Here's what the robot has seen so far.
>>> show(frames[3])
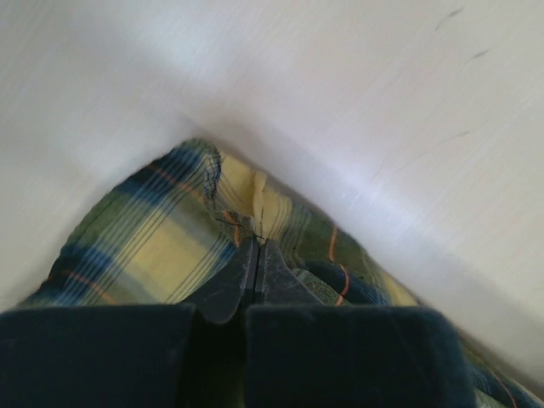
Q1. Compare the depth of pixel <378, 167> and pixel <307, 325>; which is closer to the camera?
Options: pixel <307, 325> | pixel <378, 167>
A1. pixel <307, 325>

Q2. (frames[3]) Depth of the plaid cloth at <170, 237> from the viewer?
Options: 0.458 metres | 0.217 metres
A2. 0.217 metres

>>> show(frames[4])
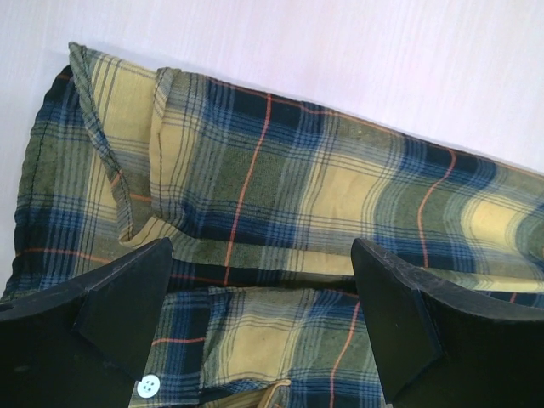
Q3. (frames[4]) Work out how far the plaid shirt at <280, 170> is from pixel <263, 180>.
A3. 0.012 metres

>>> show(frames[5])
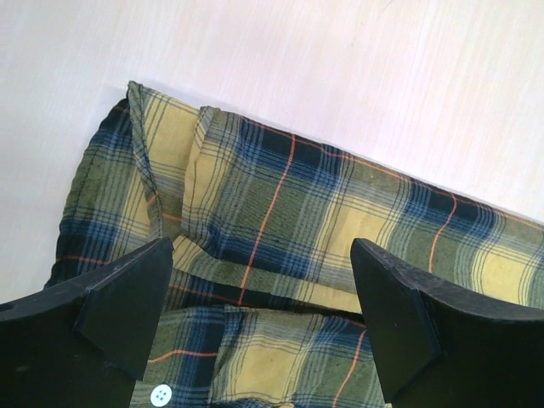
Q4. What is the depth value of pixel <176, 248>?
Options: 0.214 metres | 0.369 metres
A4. 0.214 metres

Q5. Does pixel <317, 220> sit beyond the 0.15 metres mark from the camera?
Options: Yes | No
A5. Yes

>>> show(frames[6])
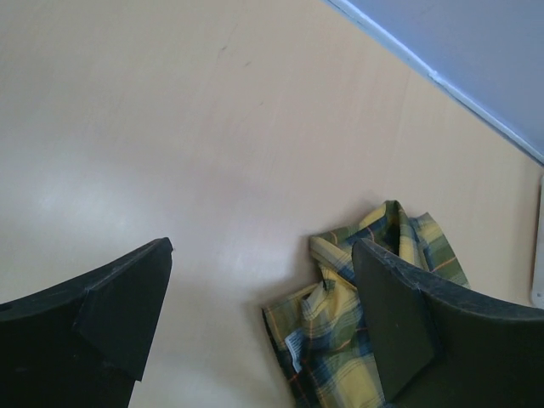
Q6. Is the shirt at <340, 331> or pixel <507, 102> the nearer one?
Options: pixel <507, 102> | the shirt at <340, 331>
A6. the shirt at <340, 331>

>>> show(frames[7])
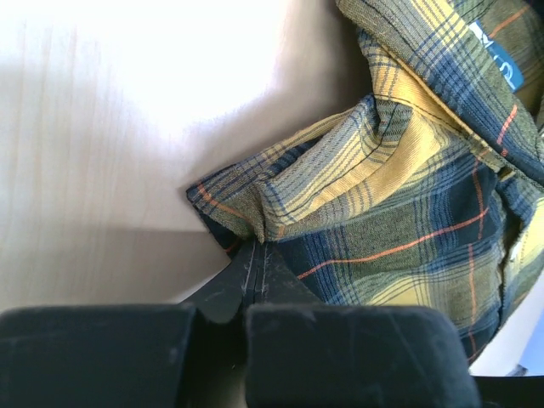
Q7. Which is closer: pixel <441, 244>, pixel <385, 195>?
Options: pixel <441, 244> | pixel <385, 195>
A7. pixel <385, 195>

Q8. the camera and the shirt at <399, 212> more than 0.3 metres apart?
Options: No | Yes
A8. No

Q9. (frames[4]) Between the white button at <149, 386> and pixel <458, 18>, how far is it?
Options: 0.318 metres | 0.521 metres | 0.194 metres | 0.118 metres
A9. 0.318 metres

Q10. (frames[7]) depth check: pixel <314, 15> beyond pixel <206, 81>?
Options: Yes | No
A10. Yes

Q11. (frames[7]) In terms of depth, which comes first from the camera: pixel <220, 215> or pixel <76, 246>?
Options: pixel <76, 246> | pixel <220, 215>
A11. pixel <76, 246>

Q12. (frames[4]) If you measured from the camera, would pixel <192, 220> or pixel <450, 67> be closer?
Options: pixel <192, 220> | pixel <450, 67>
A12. pixel <192, 220>

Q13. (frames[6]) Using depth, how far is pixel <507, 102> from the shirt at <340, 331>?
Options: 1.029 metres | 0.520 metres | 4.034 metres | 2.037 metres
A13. 0.520 metres

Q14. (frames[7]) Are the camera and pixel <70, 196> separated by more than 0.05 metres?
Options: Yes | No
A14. Yes

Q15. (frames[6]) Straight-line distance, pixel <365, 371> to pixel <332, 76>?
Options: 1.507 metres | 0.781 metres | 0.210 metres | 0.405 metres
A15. 0.405 metres

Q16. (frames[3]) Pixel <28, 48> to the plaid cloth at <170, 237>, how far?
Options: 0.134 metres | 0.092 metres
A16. 0.134 metres

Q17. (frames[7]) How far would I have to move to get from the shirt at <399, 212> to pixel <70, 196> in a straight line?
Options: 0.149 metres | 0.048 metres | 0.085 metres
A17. 0.149 metres

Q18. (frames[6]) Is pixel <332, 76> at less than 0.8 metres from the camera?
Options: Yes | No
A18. Yes

